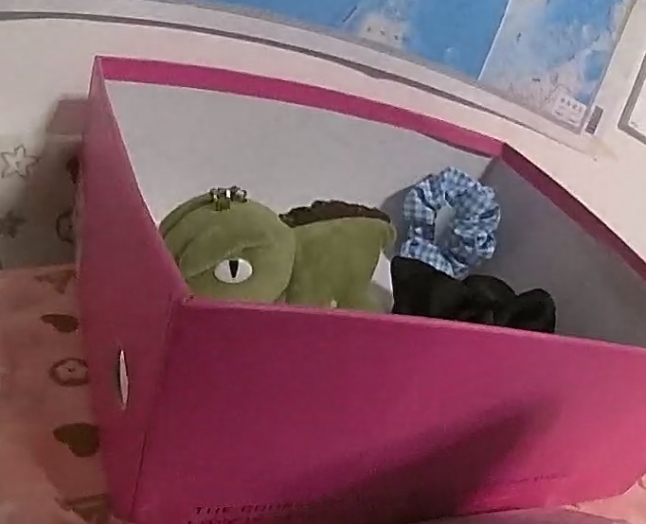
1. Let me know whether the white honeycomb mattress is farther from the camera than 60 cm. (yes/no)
The camera can't see the white honeycomb mattress from here.
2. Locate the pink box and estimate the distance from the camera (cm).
418,429, 16.9 cm
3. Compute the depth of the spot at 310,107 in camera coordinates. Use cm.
35.9 cm
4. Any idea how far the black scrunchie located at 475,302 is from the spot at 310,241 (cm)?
10.4 cm
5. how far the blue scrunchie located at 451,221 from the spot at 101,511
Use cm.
30.3 cm
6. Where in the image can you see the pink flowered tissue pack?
This photo doesn't show any pink flowered tissue pack.
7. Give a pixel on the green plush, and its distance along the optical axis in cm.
247,250, 25.4 cm
